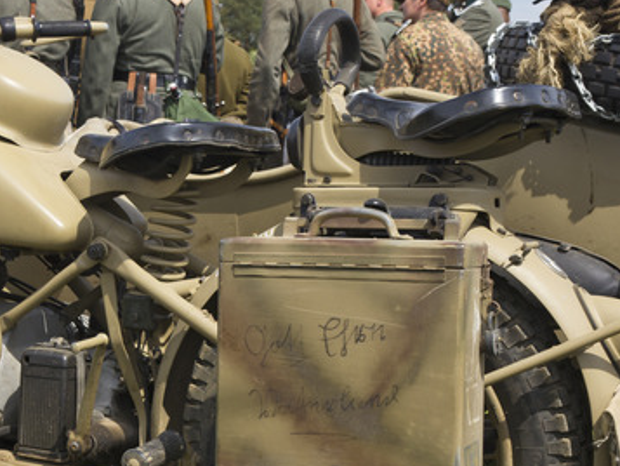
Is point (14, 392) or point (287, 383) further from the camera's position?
point (14, 392)

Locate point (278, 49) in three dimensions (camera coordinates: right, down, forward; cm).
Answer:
(-16, -93, 611)

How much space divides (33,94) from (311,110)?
2.40ft

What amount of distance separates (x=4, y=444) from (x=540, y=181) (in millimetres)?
1847

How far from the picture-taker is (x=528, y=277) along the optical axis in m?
2.69

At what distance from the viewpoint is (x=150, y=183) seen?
2.96 meters

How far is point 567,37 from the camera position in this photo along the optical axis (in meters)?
3.59

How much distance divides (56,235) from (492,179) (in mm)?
1107

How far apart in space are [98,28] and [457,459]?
188 centimetres

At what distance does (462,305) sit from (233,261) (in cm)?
48

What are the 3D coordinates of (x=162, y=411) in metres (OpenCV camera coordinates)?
(-0.35, 0.43, 2.85)

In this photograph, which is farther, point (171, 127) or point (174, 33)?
point (174, 33)

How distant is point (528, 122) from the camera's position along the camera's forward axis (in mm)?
2800

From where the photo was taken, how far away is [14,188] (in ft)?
9.54

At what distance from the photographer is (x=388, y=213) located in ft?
8.69

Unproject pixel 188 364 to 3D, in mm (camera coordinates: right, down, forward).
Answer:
(-292, 316, 2875)

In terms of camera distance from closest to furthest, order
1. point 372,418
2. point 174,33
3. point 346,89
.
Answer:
point 372,418 < point 346,89 < point 174,33

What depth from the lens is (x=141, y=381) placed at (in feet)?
9.66

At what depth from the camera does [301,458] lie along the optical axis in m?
2.42

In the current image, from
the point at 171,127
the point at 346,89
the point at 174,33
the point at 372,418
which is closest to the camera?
the point at 372,418

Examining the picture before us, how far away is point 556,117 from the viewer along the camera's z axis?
281cm

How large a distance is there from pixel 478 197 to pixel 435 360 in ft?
2.38
